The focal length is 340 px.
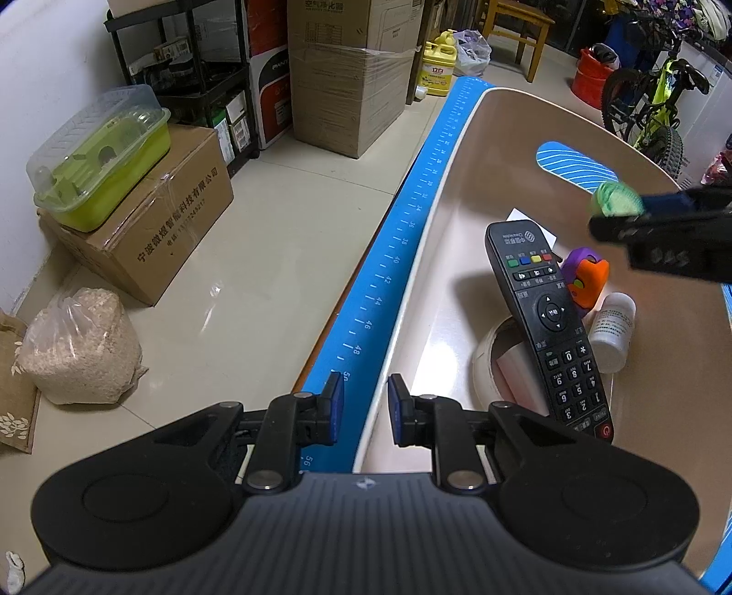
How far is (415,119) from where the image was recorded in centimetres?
114.2

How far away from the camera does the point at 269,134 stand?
967 millimetres

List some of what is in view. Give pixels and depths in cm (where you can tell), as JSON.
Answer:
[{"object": "white bottle", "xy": [613, 331], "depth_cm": 20.3}, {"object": "tin", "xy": [615, 197], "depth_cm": 16.1}, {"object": "black remote control", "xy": [546, 320], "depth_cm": 19.4}, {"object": "white card", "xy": [548, 236]}, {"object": "bin", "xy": [457, 192]}]

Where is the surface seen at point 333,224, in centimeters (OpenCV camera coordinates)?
(-8.9, -19.7, 87.1)

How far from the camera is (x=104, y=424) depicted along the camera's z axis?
0.567 m

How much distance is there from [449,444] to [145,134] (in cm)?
77.7

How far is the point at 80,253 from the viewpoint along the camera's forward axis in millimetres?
617

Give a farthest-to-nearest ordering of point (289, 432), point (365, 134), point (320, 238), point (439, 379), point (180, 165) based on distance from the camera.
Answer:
point (365, 134), point (320, 238), point (180, 165), point (439, 379), point (289, 432)

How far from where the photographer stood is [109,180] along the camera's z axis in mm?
498

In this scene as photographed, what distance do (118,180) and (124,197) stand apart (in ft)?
0.167

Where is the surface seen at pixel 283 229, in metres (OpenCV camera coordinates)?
(-0.218, -0.185, 0.851)

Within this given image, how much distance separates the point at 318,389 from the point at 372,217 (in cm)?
74.2

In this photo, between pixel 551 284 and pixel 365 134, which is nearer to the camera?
pixel 551 284

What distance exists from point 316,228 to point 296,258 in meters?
0.105

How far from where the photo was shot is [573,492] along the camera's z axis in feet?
0.159

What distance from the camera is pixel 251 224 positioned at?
33.52 inches

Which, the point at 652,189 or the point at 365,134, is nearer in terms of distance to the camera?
the point at 652,189

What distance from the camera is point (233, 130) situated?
2.733 feet
